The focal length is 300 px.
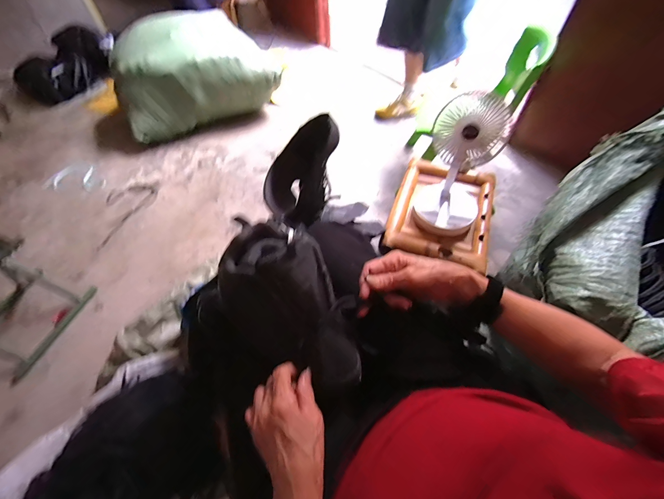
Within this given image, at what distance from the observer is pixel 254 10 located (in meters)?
2.187

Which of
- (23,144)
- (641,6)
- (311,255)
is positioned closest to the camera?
(311,255)

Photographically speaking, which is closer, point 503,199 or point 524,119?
point 503,199

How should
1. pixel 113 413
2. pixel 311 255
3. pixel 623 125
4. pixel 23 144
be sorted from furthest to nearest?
pixel 23 144 > pixel 623 125 > pixel 113 413 > pixel 311 255

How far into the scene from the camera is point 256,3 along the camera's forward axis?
7.177ft

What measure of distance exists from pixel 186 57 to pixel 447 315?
62.69 inches

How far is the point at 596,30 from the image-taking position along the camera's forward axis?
927 mm

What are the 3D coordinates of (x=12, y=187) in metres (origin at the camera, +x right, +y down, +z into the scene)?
(-1.462, -0.283, 1.354)

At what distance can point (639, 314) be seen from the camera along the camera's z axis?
46.2cm

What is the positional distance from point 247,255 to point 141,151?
1.518 m

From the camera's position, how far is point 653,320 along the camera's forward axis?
0.453m

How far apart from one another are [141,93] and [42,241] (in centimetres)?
75.5

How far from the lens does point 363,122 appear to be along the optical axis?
1610 mm

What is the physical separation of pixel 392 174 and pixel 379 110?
473 mm

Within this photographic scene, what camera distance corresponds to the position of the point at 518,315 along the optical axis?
384 mm

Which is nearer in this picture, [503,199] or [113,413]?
[113,413]

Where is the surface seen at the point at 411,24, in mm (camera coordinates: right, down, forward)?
(341, -959, 1262)

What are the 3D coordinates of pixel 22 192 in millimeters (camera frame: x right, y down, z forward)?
(-1399, -257, 1335)

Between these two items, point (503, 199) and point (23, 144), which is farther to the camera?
point (23, 144)

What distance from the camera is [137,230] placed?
3.865 feet

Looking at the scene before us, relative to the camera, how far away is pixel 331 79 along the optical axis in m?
2.171

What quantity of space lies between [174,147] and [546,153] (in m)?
1.890

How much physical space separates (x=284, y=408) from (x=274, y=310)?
10.5 cm
